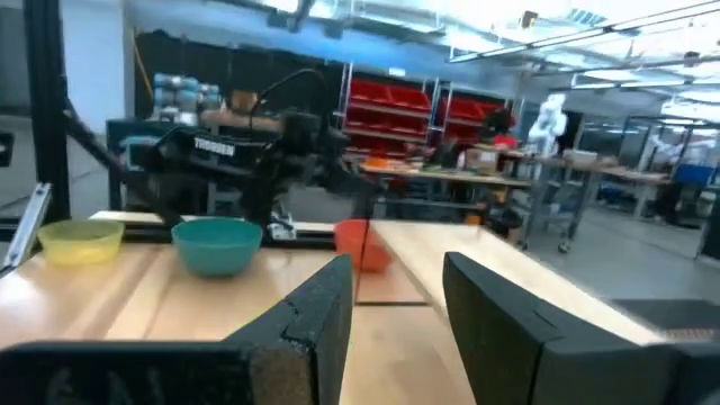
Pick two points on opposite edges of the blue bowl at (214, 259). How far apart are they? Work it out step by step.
Physical span ≈ 12.4 cm
Edges: (177, 247), (259, 247)
Apparent span = 259 - 177 = 82 px
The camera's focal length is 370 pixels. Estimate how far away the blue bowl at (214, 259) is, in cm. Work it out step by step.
Distance from the camera = focal length × physical span / apparent span = 370 × 12.4 / 82 = 56.0 cm
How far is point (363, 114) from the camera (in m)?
4.367
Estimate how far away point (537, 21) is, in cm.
441.4
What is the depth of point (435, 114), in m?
4.519
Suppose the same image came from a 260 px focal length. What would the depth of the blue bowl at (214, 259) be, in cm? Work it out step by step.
Distance from the camera = focal length × physical span / apparent span = 260 × 12.4 / 82 = 39.3 cm
